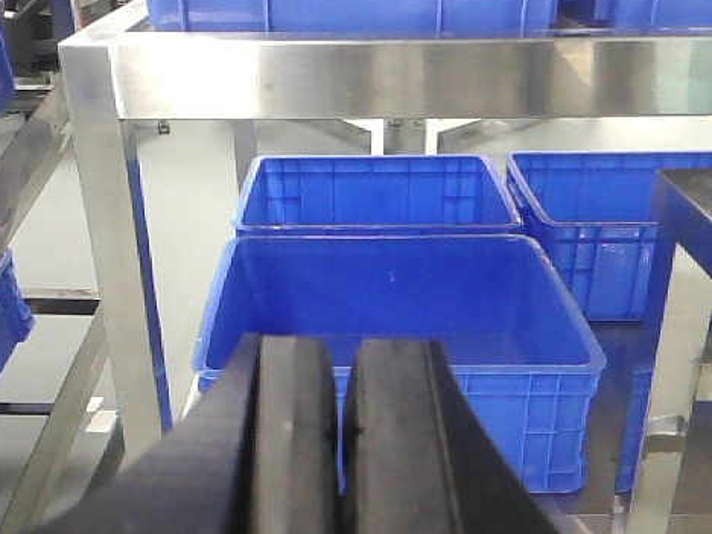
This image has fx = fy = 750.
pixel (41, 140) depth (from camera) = 103.4 cm.
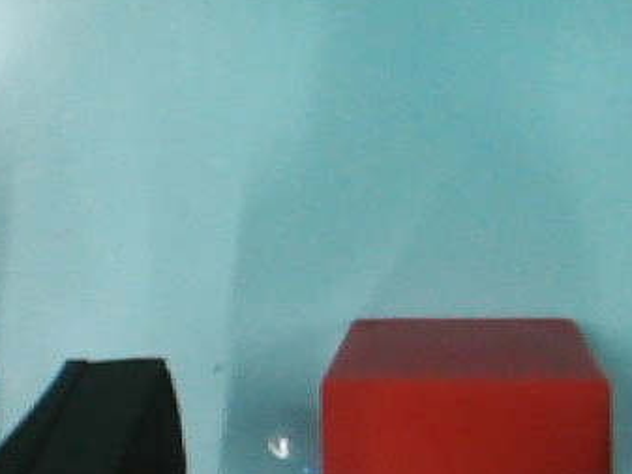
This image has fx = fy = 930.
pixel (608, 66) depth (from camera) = 14.2 cm.
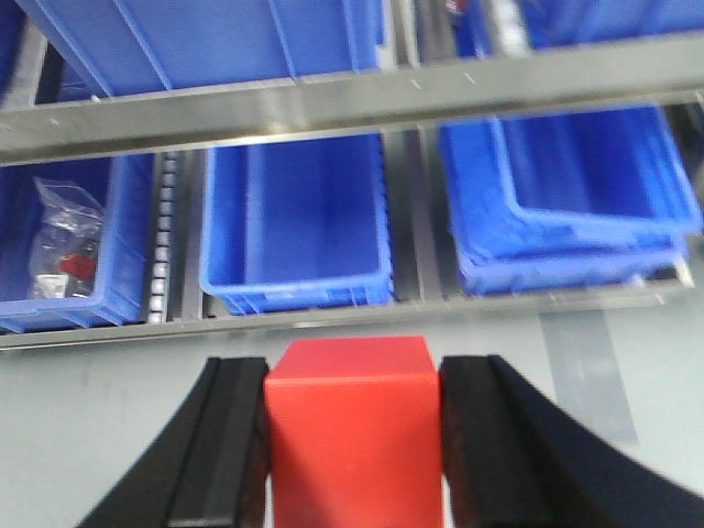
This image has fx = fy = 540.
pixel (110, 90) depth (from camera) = 57.1 cm.
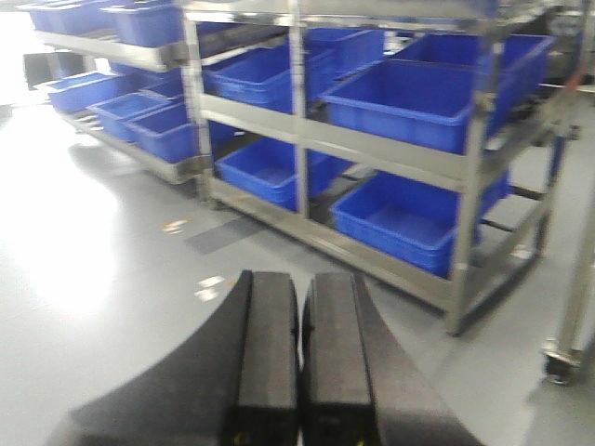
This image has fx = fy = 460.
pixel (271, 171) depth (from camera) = 231.3 cm.
